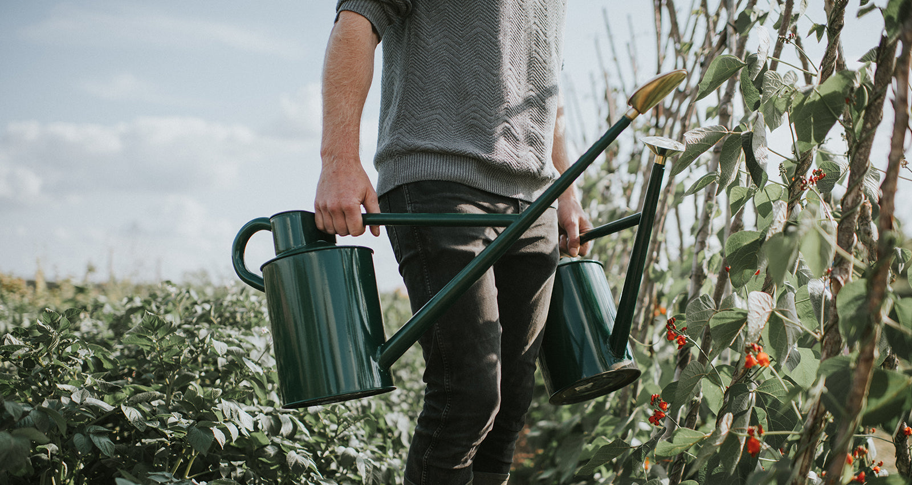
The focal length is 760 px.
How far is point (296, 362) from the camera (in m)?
1.38
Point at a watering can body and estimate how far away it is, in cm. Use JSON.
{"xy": [320, 313], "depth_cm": 137.7}
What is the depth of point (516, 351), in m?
1.59
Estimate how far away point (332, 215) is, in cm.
139.2
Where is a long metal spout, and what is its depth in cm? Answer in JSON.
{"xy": [522, 223], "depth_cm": 130.5}
